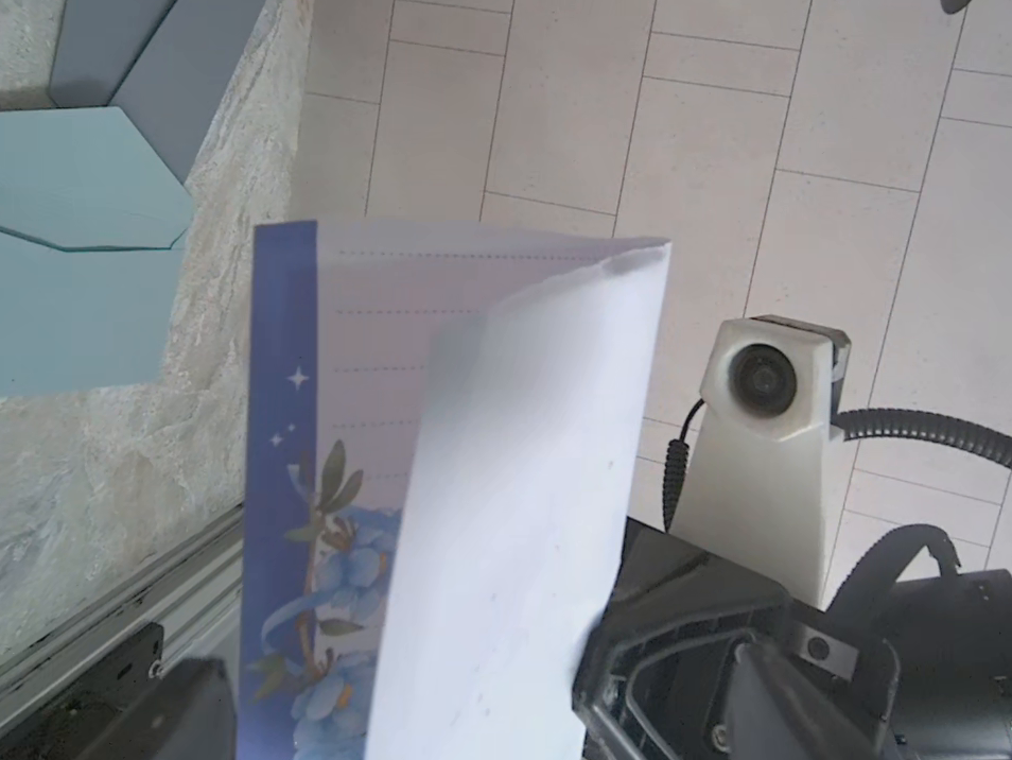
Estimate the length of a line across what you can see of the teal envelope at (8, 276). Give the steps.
Actual size ≈ 15.0 cm
Edges: (0, 113), (14, 395)
Size in pixels = √((14 - 0)² + (395 - 113)²) = 282 px
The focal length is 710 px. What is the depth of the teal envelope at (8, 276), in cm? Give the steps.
Distance from the camera = focal length · actual size / size in pixels = 710 · 15.0 / 282 = 37.8 cm
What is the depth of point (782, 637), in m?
0.211
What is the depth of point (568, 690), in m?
0.171
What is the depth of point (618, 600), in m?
0.190
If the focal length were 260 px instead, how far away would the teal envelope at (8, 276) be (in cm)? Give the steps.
Distance from the camera = focal length · actual size / size in pixels = 260 · 15.0 / 282 = 13.8 cm
